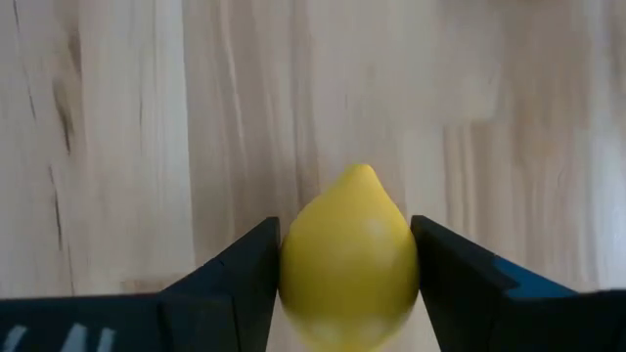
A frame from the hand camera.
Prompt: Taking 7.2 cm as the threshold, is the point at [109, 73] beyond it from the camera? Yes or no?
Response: yes

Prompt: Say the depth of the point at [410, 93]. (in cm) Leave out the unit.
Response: 13.0

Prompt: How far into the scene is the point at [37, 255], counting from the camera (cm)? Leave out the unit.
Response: 13.0

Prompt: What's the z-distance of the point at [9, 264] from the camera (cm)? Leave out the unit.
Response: 13.0

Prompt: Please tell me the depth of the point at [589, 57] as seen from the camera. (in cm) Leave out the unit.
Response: 13.0

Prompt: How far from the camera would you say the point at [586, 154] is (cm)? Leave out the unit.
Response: 13.0

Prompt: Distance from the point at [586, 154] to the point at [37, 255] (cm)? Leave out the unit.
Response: 23.1

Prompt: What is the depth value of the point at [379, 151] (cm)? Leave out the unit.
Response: 13.0

